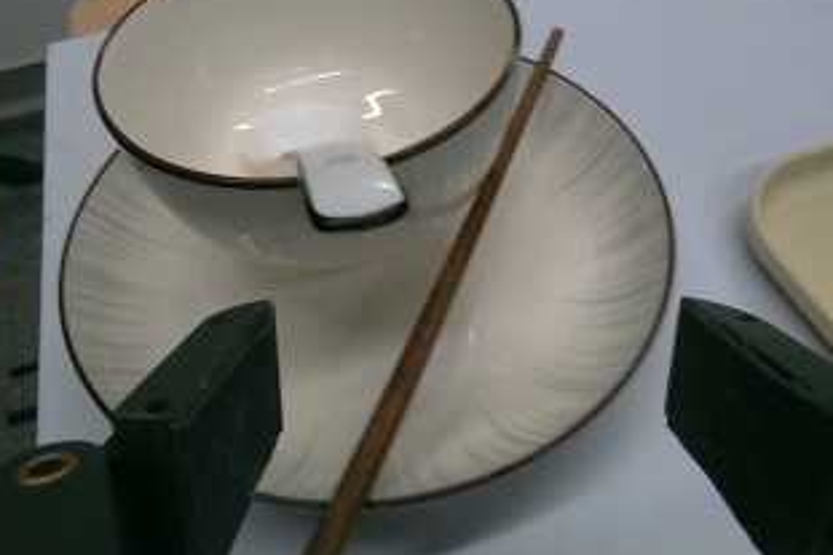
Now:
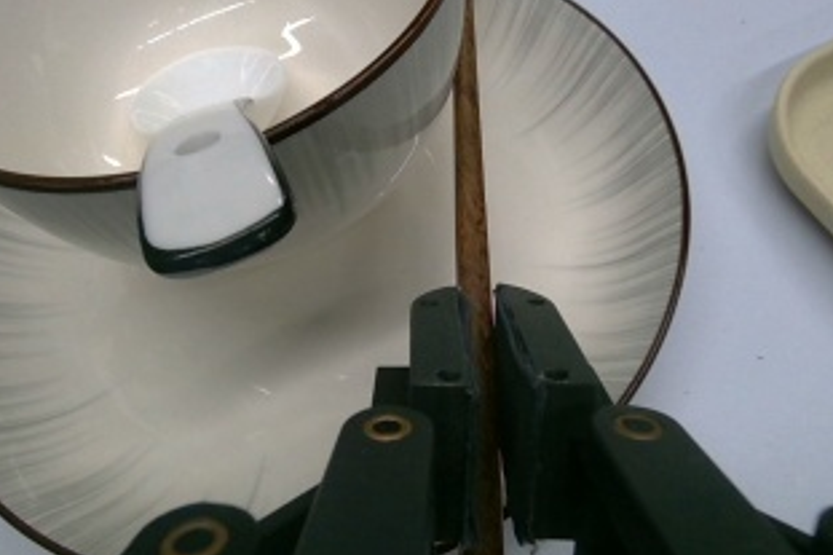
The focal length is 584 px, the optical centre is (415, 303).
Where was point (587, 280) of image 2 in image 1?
[590, 311]
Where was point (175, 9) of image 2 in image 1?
[286, 71]
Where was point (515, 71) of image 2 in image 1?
[546, 146]
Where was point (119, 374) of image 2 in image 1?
hidden
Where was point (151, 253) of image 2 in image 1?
[316, 218]
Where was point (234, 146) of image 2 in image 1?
[366, 163]
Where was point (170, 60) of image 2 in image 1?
[276, 109]
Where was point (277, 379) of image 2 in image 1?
[333, 364]
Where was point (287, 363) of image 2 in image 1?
[343, 353]
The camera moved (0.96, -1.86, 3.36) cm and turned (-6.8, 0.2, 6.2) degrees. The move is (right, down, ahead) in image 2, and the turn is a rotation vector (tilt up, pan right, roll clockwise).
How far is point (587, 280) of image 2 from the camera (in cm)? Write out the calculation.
In image 1: (590, 311)
Lens distortion: small
Without the rotation = (590, 311) rotated by (6.8, -0.2, -6.2) degrees = (585, 223)
Parallax in y = 223 - 280 = -57 px
Pixels from centre = 223 - 303 = -80 px
Depth = (focal length · move down - pixels from centre · move ahead) / parallax = (584 · (-1.86) - (-80) · 3.36) / (-57) = (-1086.24 - (-268.8)) / (-57) = -817.44 / (-57) = 14.3 cm
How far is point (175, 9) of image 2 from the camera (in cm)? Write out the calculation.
In image 1: (286, 71)
Lens distortion: small
Without the rotation = (286, 71) rotated by (6.8, -0.2, -6.2) degrees = (247, 3)
Parallax in x = 247 - 175 = 72 px
Pixels from centre = 247 - 415 = -168 px
Depth = (focal length · move right - pixels from centre · move ahead) / parallax = (584 · 0.96 - (-168) · 3.36) / 72 = (560.64 - (-564.48)) / 72 = 1125.12 / 72 = 15.6 cm
